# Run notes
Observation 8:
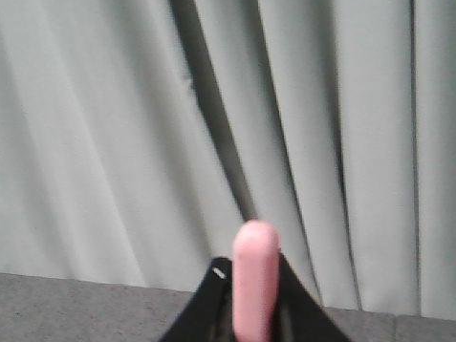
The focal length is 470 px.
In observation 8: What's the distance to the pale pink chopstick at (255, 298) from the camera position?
8.5cm

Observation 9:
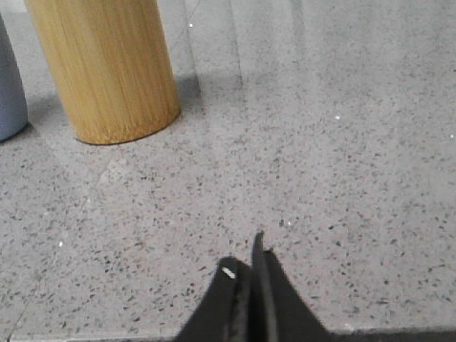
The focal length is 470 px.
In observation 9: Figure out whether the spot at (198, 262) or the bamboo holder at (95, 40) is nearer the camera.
the spot at (198, 262)

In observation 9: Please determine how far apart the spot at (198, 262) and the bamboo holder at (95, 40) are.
15.5cm

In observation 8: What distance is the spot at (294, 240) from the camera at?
59.6cm

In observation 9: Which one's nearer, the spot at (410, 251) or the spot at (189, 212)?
the spot at (410, 251)

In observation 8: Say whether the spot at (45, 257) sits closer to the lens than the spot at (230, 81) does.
no

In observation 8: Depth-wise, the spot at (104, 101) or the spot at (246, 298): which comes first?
the spot at (246, 298)

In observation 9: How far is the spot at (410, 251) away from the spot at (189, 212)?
10.9cm

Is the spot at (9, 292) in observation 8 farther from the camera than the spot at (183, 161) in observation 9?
yes

